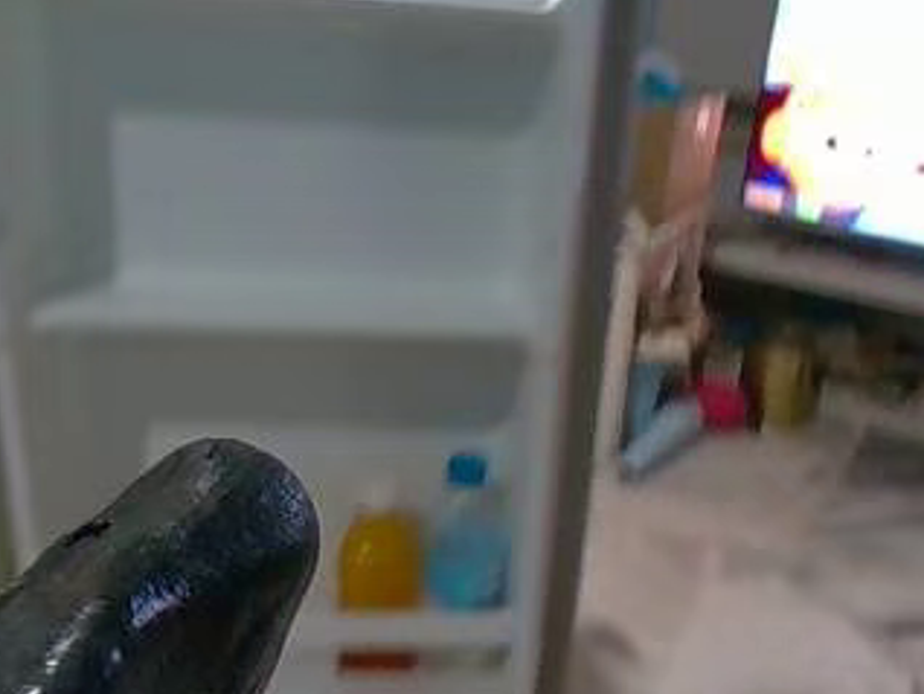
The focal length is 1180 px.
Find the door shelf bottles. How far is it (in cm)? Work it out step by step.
Location: (379, 561)
Edges: (380, 509), (380, 611)
Size in pixels = 611 - 509 = 102 px
Actual size: about 7.4 cm
Distance = focal length * actual size / size in pixels = 1180 * 7.4 / 102 = 85.6 cm
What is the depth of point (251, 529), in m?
0.091
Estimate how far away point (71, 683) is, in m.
0.065
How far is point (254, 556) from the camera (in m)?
0.090
